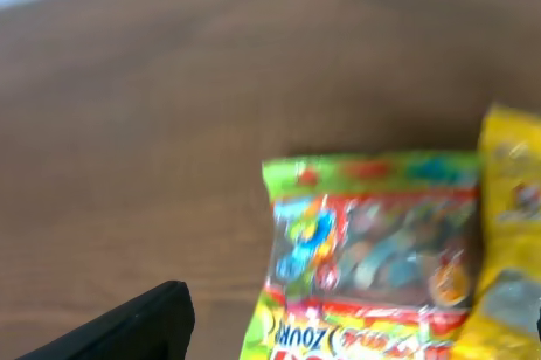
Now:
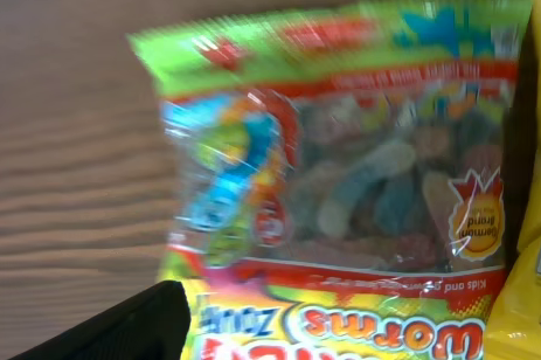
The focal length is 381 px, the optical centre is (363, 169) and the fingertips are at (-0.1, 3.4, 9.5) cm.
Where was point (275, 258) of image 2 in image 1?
[331, 296]
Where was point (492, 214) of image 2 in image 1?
[459, 278]
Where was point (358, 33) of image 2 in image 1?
[385, 169]
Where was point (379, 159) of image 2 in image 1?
[393, 241]
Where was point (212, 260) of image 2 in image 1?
[288, 297]
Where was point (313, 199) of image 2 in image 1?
[353, 262]
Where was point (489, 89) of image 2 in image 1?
[456, 204]
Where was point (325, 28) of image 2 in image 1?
[367, 165]
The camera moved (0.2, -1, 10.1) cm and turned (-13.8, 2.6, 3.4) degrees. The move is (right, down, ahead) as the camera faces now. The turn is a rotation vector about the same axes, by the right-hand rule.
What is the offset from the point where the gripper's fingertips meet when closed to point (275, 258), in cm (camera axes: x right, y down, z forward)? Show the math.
Same point in image 1: (331, 296)
Lens distortion: small
Without the rotation = (331, 296) rotated by (13.8, -2.6, -3.4) degrees = (320, 202)
Parallax in y = 202 - 258 = -56 px
Pixels from centre = 202 - 169 = 33 px
Depth = (focal length * move down - pixels from centre * move ahead) / parallax = (381 * (-1) - 33 * 10.1) / (-56) = (-381 - 333.3) / (-56) = -714.3 / (-56) = 12.8 cm
Right of the camera = (x - centre x) * depth / focal length = (275 - 363) * 12.8 / 381 = -3.0 cm
Down from the camera = (y - centre y) * depth / focal length = (258 - 169) * 12.8 / 381 = 3.0 cm
Offset = (right, down, depth) - fingertips = (-3.0, 3.0, 12.8) - (-0.1, 3.4, 9.5) = (-2.9, -0.4, 3.3) cm
Between the fingers? no
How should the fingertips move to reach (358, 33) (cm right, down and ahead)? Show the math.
Same point in image 1: (385, 169)
Lens distortion: small
Without the rotation = (385, 169) rotated by (13.8, -2.6, -3.4) degrees = (365, 75)
Parallax in y = 75 - 33 = 42 px
Pixels from centre = 75 - 169 = -94 px
Depth = (focal length * move down - pixels from centre * move ahead) / parallax = (381 * (-1) - (-94) * 10.1) / 42 = (-381 - (-949.4)) / 42 = 568.4 / 42 = 13.5 cm
Right of the camera = (x - centre x) * depth / focal length = (358 - 363) * 13.5 / 381 = -0.2 cm
Down from the camera = (y - centre y) * depth / focal length = (33 - 169) * 13.5 / 381 = -4.8 cm
Offset = (right, down, depth) - fingertips = (-0.2, -4.8, 13.5) - (-0.1, 3.4, 9.5) = (-0.1, -8.2, 4.0) cm
Between the fingers? no
